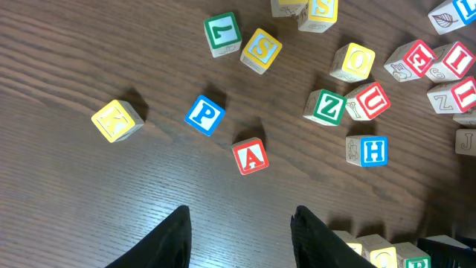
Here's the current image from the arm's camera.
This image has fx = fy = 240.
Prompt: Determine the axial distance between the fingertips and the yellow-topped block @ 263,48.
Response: approx. 17.8 cm

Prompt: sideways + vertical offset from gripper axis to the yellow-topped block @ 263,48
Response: right: 2.4 cm, up: 4.4 cm

